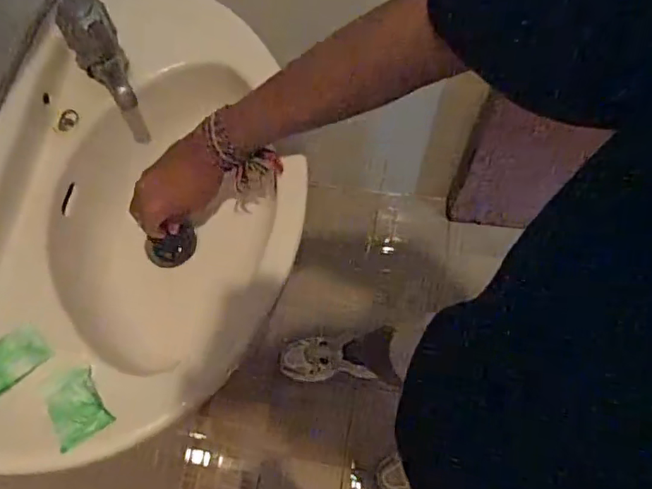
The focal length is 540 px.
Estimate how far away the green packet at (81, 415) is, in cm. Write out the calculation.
Edge pixels: (60, 376), (90, 438)
Real size ≈ 5.6 cm
Apparent size = √((90 - 60)² + (438 - 376)²) = 69 px
Distance = focal length · real size / apparent size = 540 · 5.6 / 69 = 43.8 cm
